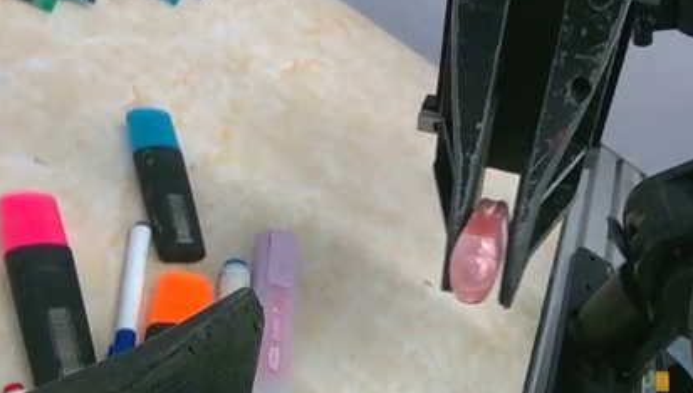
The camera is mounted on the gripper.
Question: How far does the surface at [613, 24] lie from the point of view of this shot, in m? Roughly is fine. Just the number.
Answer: 0.24

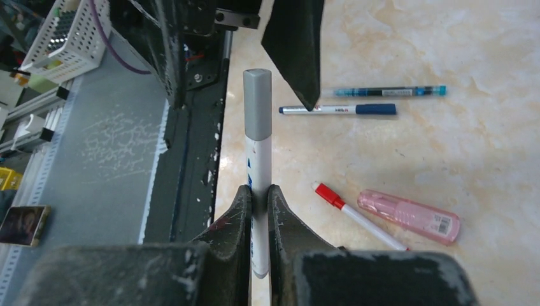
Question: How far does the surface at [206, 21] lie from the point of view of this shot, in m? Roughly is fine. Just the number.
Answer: 0.17

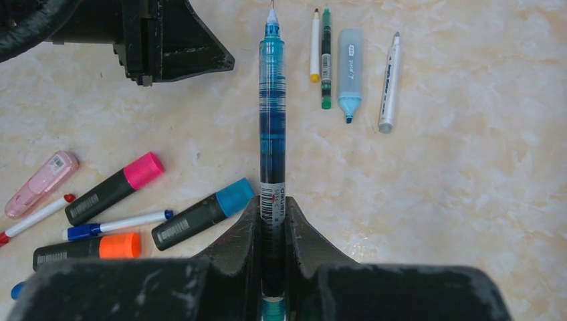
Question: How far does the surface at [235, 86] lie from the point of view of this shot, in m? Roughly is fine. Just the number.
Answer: 0.31

